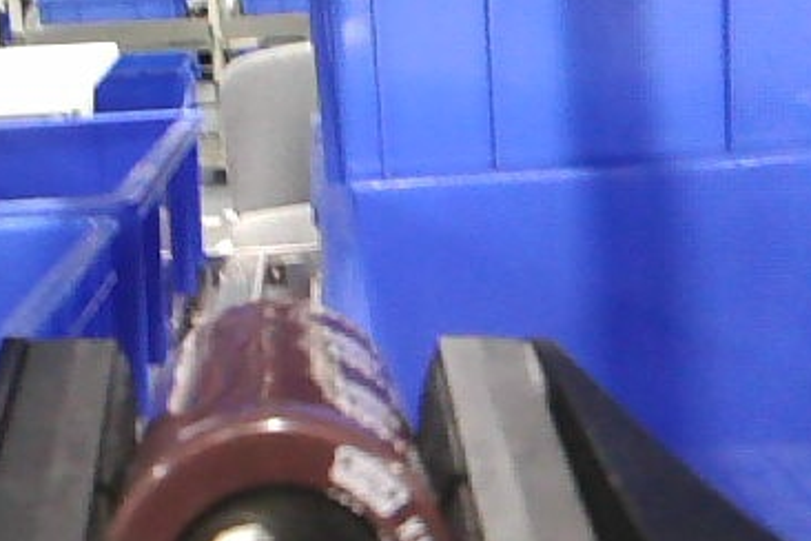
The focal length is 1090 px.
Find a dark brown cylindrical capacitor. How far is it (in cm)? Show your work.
Pixel: (275, 513)
Edges: (122, 491), (435, 491)
Span in pixels = 435 - 122 = 313 px
Physical span ≈ 2.7 cm
Distance = focal length × physical span / span in pixels = 1090 × 2.7 / 313 = 9.4 cm
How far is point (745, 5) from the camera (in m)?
0.60
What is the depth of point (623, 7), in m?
0.60
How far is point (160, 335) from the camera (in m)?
0.79
